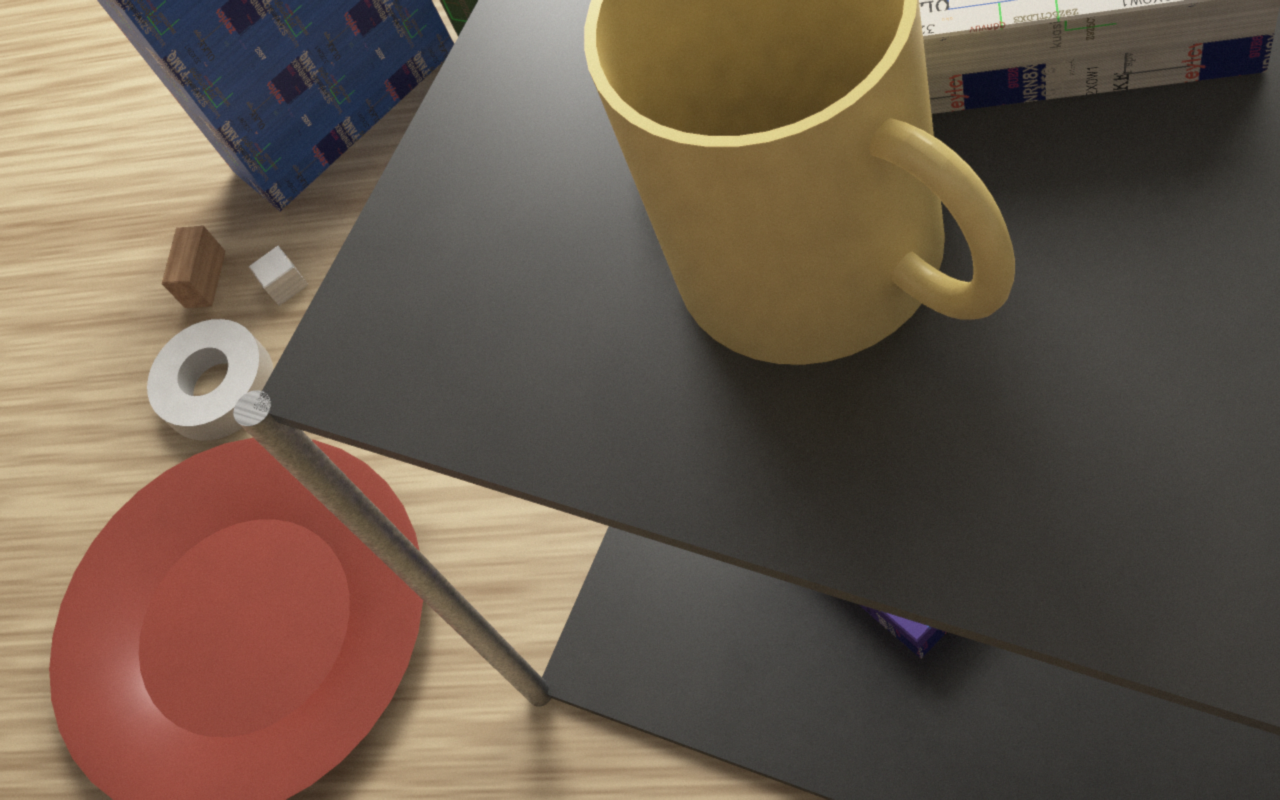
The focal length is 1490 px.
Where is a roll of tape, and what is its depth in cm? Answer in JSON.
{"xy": [192, 363], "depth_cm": 87.0}
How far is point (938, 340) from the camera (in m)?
0.42
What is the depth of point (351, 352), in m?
0.47
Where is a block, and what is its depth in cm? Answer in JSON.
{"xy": [193, 267], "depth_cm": 88.3}
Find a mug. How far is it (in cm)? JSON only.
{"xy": [805, 193], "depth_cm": 35.9}
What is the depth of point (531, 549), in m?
0.77
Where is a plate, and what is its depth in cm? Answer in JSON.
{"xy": [229, 633], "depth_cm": 78.9}
